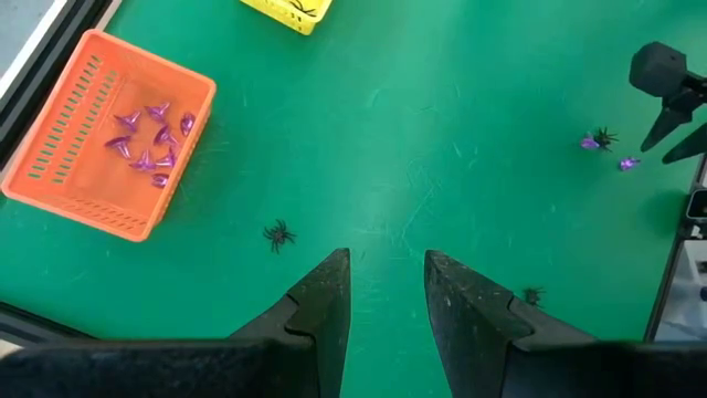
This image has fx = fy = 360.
(1) Compute the lateral displacement of the orange basket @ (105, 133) from the center of the fingertips.
Solution: 252 mm to the left.
(2) How far off is the orange basket from whoever took this picture?
Solution: 340 mm.
